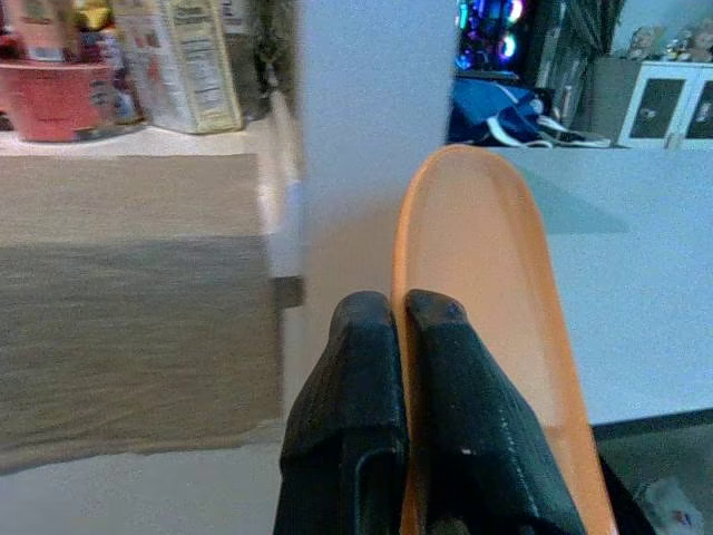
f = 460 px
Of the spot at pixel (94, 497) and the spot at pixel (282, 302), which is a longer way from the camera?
spot at pixel (94, 497)
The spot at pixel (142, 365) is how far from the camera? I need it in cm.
33
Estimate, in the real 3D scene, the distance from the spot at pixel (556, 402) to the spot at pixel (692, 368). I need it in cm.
18
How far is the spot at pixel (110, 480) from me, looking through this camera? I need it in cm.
39
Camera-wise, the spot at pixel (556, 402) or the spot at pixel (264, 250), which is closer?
spot at pixel (556, 402)
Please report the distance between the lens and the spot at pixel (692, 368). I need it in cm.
33
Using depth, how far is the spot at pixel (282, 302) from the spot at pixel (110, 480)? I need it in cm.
24
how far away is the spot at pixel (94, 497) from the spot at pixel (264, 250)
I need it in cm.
29
